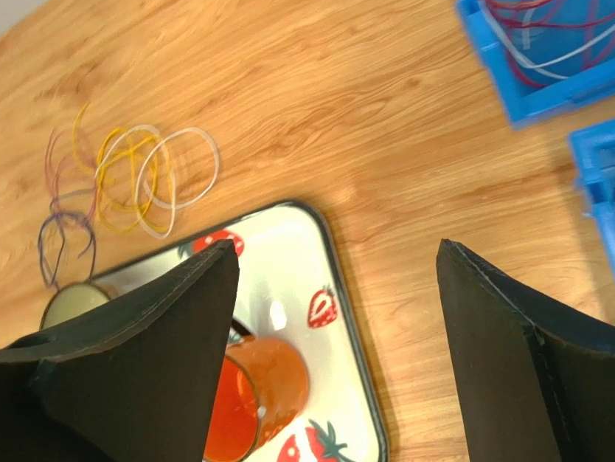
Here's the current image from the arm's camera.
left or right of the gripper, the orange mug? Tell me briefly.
Left.
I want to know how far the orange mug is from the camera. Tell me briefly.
Depth: 37.2cm.
